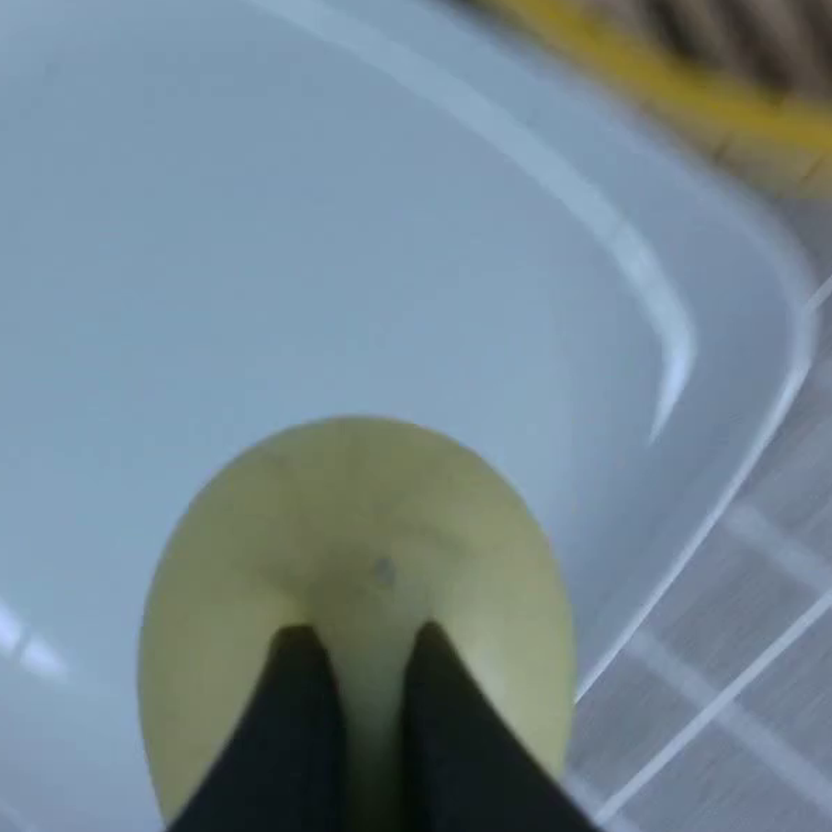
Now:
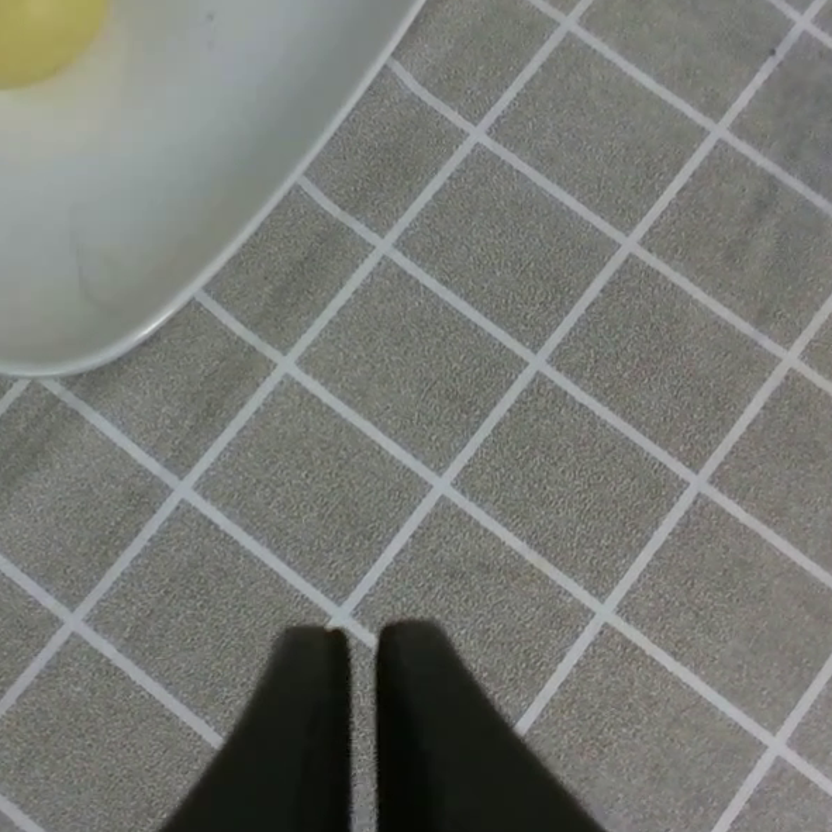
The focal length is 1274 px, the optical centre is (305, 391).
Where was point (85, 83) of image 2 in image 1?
hidden
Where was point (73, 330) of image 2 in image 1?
out of view
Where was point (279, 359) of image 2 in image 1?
out of view
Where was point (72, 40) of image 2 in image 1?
hidden
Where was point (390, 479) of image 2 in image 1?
out of view
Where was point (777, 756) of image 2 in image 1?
out of view
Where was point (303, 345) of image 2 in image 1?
out of view
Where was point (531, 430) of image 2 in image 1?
out of view
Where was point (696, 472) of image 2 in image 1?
out of view
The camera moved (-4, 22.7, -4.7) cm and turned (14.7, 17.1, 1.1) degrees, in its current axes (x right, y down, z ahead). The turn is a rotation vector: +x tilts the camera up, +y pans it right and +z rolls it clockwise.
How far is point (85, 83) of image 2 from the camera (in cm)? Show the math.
Match in image 1: hidden, so can't triangulate
Depth ≈ 32.9 cm
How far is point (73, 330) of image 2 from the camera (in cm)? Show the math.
Match in image 1: out of view, so can't triangulate
Depth ≈ 30.7 cm
